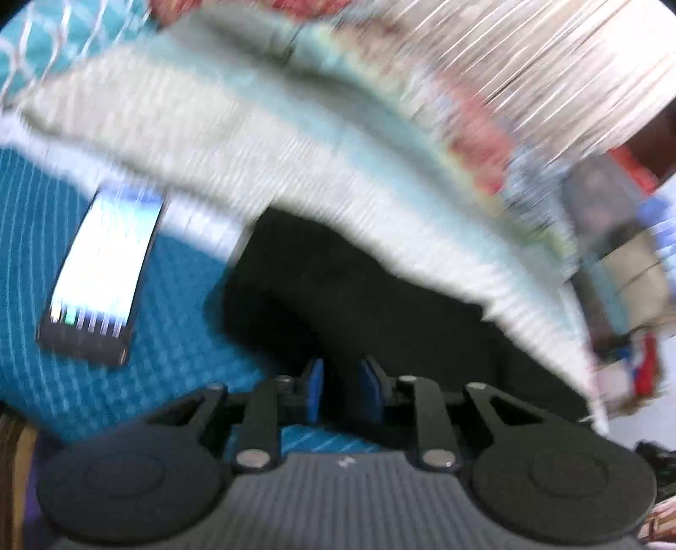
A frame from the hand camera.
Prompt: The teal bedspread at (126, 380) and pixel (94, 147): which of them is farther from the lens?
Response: pixel (94, 147)

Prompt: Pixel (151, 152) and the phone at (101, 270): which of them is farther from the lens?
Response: pixel (151, 152)

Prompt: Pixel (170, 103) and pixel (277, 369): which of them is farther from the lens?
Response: pixel (170, 103)

